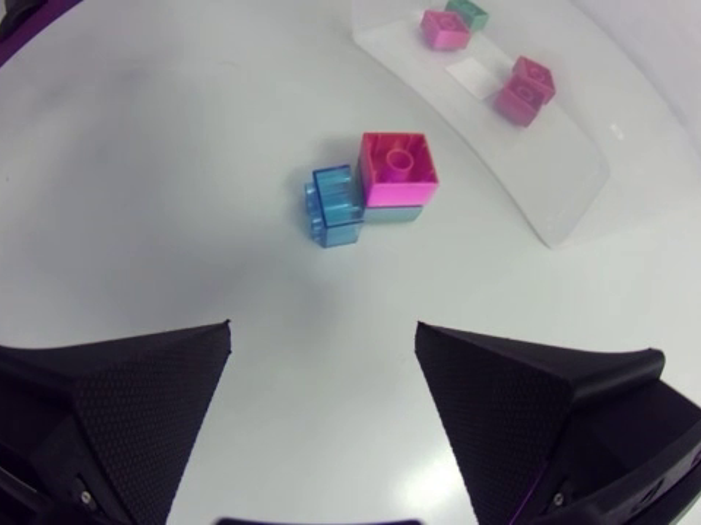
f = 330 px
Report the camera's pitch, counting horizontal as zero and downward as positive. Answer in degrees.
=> 74
